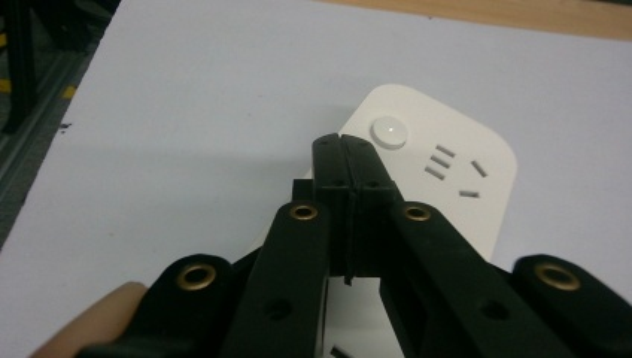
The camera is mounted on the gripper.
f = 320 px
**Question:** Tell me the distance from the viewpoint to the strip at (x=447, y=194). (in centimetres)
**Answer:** Roughly 12.2 cm.

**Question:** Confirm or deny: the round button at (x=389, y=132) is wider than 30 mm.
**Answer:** No

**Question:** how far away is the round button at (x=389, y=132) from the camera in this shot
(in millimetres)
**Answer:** 131 mm.

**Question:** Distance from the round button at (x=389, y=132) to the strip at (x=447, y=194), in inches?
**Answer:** About 1.3 in, straight-line.

